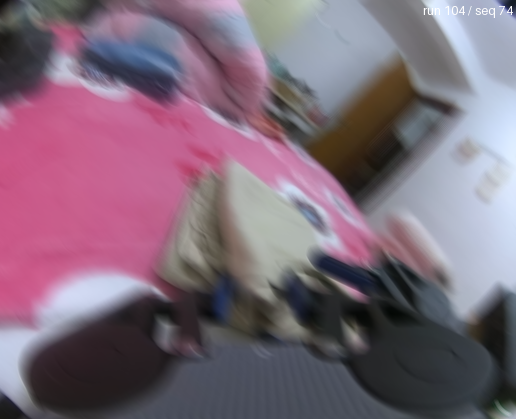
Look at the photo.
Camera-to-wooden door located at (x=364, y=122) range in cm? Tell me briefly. 241.7 centimetres from the camera.
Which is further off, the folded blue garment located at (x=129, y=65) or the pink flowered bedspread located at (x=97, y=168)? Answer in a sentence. It would be the folded blue garment.
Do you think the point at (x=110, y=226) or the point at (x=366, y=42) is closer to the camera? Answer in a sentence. The point at (x=110, y=226) is nearer.
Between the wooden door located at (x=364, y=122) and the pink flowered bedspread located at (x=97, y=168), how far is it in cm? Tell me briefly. Estimated: 281.1 centimetres.
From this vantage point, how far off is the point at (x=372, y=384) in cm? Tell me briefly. About 4.3 centimetres.
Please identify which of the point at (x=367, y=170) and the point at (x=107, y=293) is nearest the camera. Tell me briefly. The point at (x=107, y=293), it seems.
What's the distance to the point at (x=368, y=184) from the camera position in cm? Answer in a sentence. I'd estimate 338.2 centimetres.
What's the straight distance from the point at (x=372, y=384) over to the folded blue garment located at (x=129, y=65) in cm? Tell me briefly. Around 58.9 centimetres.
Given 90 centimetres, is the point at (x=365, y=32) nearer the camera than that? No
